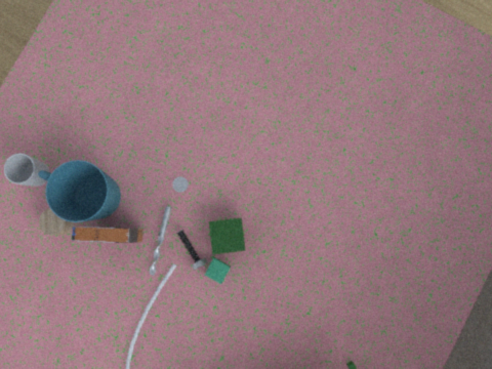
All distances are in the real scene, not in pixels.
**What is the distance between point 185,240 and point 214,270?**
0.058 m

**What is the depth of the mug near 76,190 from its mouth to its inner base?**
0.084 m

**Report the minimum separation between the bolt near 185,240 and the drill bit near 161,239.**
0.017 m

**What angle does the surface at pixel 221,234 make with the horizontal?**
0 deg

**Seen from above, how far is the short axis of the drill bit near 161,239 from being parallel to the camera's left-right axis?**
13 deg

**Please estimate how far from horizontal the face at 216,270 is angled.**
0 deg

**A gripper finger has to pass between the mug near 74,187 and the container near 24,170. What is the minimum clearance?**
0.007 m

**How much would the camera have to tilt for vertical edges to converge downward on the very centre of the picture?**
6 deg

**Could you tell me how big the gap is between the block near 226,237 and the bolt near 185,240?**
0.013 m

